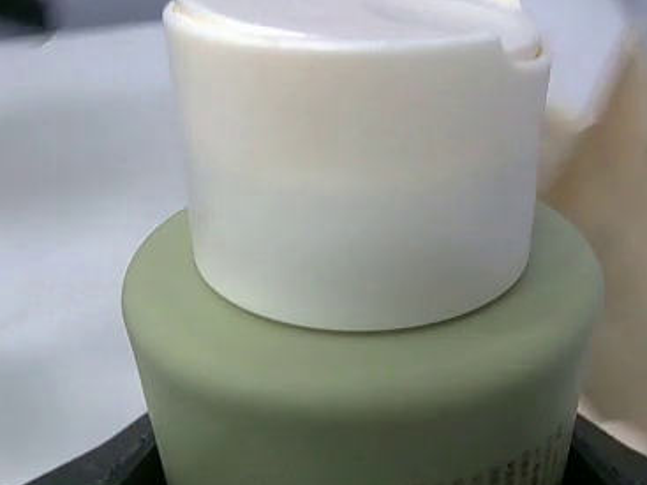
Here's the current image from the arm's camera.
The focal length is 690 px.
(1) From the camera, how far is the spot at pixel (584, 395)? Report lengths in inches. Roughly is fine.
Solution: Approximately 19 inches.
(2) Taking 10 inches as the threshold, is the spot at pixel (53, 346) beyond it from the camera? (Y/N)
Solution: Y.
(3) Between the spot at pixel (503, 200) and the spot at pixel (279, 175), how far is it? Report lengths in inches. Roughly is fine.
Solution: Approximately 1 inch.
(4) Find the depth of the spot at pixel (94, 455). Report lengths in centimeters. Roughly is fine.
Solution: Approximately 10 centimeters.
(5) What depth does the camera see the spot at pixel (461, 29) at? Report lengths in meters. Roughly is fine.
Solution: Approximately 0.07 meters.
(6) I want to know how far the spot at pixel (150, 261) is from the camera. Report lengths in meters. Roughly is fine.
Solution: Approximately 0.10 meters.
